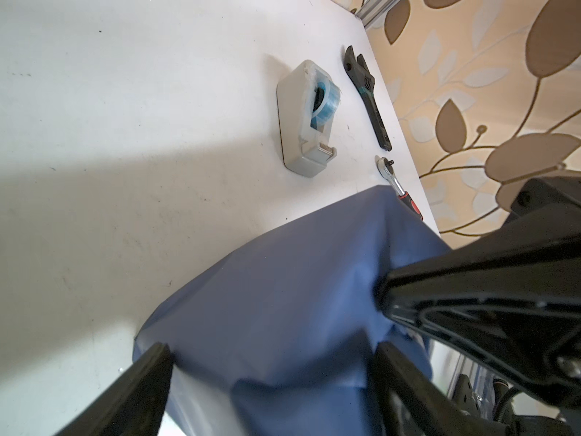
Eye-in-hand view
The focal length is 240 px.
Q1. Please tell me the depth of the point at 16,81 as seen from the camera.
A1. ~14 cm.

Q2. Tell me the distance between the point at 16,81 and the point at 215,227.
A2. ~15 cm.

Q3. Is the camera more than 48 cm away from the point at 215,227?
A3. Nope.

